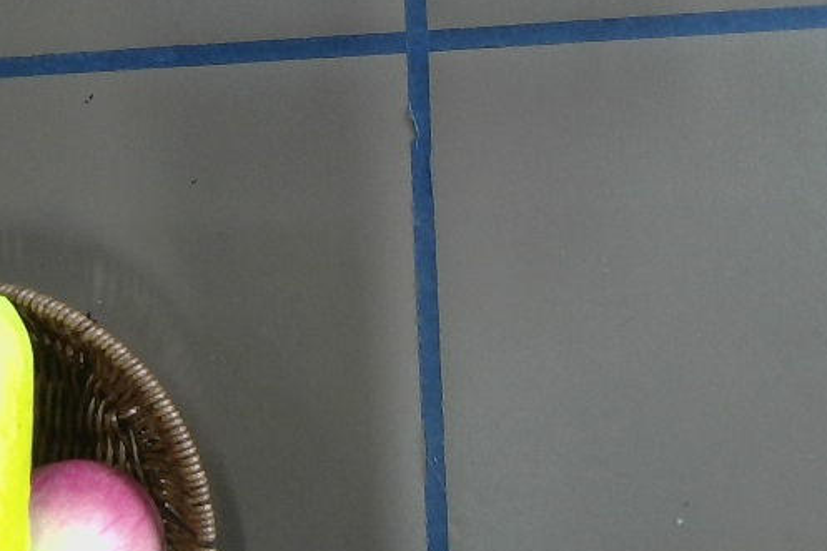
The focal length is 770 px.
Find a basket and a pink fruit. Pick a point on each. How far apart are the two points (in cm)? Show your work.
Basket: at (162, 436), depth ≈ 34.3 cm
Pink fruit: at (90, 538), depth ≈ 30.6 cm
Gap across the image ≈ 3.4 cm
Depth gap = 34.3 - 30.6 = 3.7 cm
Total distance = √(gap across the image² + depth gap²) = √(3.4² + 3.7²) = 5.0 cm
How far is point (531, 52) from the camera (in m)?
0.354
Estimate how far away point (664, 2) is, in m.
0.348
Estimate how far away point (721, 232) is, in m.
0.350
